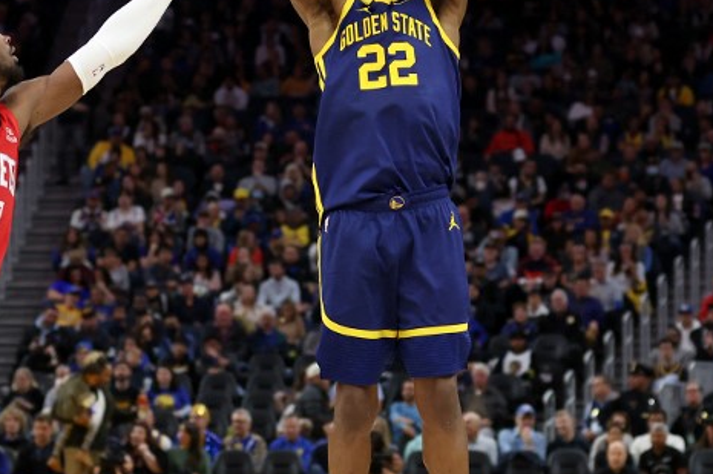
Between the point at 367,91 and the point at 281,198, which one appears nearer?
the point at 367,91

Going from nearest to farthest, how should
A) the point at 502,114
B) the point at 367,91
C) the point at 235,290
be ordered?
the point at 367,91, the point at 235,290, the point at 502,114

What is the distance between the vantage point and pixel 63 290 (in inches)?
919

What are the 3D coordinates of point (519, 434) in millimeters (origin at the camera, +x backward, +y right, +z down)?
(-19247, 1638, 1994)

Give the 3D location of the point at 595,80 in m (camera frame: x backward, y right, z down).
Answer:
(-27.92, 3.51, -2.29)

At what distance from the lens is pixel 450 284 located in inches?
264

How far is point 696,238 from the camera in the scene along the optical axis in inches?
920

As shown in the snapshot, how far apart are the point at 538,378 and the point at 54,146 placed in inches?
382

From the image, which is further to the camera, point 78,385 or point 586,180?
point 586,180

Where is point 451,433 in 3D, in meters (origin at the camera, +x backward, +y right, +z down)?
(-6.79, 0.34, 0.70)

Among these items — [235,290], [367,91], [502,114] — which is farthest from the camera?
[502,114]

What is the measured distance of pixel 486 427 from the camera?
1943 centimetres

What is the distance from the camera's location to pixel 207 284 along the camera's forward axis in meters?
22.8

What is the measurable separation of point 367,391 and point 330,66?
3.89 ft

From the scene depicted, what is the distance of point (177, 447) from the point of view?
19.5 metres

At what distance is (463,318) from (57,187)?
2111cm

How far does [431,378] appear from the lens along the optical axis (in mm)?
6700

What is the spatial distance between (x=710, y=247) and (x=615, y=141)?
12.7 feet

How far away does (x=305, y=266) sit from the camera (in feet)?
76.5

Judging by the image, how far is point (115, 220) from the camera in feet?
81.2

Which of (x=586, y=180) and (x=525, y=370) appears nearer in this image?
(x=525, y=370)

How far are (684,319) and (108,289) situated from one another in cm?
686

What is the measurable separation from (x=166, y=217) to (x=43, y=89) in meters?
17.7
